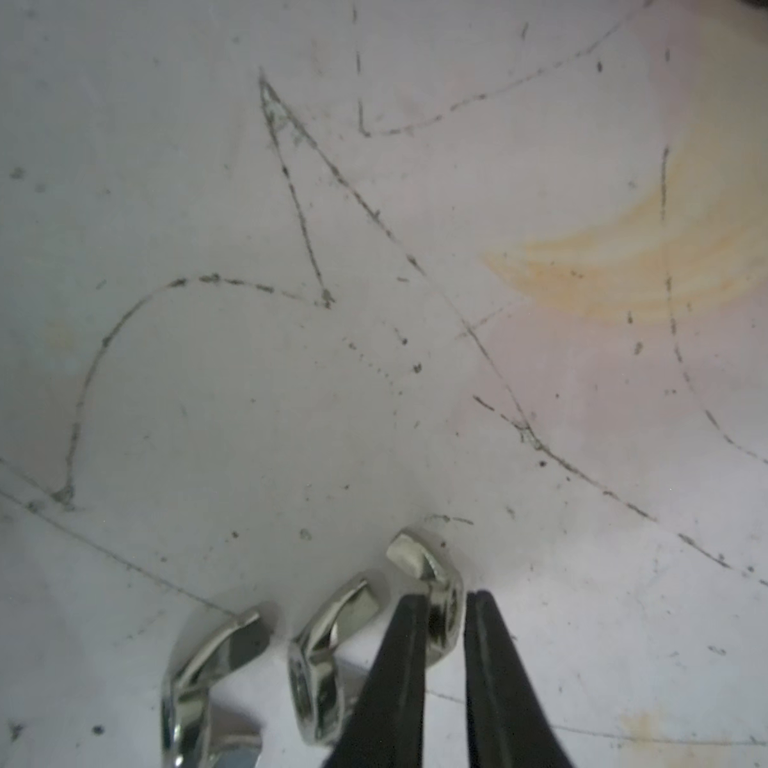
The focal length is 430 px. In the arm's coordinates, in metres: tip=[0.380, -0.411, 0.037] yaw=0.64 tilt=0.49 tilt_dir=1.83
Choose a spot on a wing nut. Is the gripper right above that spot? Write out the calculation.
Wing nut: at (425, 565)
Spot straight below the gripper: (437, 588)
Gap right in the picture ≈ -0.004 m
Gap up in the picture ≈ 0.005 m
Picture right, in the arm's axes = (cos(yaw), sin(yaw)) = (cos(0.64), sin(0.64)) = (0.802, 0.597)
Picture up, in the arm's axes = (-sin(yaw), cos(yaw)) = (-0.597, 0.802)
Move = gap right * picture right + gap up * picture up = -0.004 * (0.802, 0.597) + 0.005 * (-0.597, 0.802) = (-0.006, 0.002) m
New position = tip + move = (0.380, -0.411) + (-0.006, 0.002) = (0.374, -0.409) m
Length of the move = sqrt((-0.006)^2 + 0.002^2) = 0.006 m
Lined up (within 0.02 m)? 0.006 < 0.02, so yes
